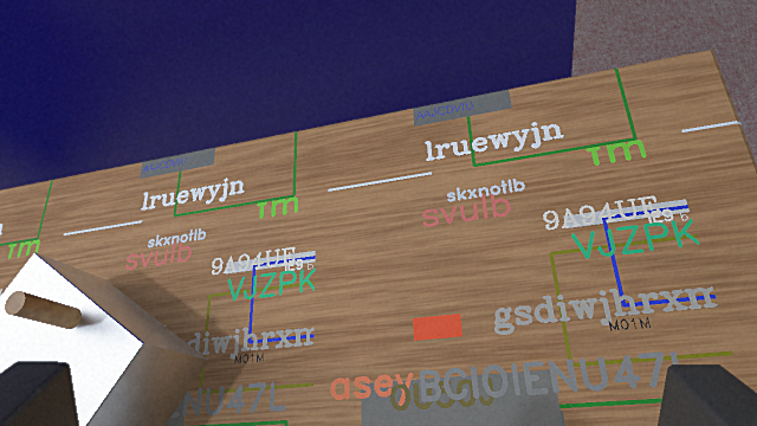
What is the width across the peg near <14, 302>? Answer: ~0.3 inches
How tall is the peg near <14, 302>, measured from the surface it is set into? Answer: ~1.0 inches
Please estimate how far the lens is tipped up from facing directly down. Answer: ~29 degrees
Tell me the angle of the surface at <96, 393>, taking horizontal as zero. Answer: ~0 degrees
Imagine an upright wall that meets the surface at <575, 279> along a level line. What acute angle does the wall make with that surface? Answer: ~90 degrees
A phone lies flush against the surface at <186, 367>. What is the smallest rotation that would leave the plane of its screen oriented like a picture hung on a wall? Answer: ~0 degrees
